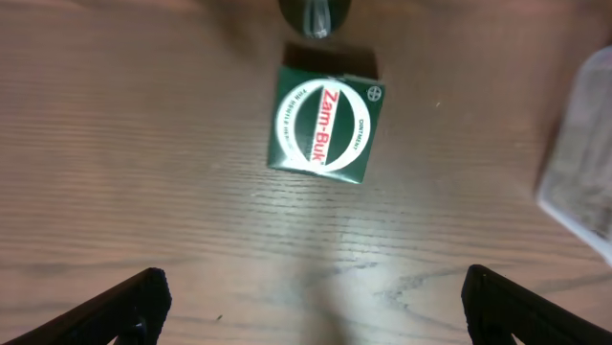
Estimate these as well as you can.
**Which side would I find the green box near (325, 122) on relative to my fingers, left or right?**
Right

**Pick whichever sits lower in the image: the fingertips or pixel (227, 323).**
Pixel (227, 323)

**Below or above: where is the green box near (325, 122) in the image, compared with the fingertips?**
Above

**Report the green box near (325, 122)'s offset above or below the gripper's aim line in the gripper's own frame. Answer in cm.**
Up 1.8cm

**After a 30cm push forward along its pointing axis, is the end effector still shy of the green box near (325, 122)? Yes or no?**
No

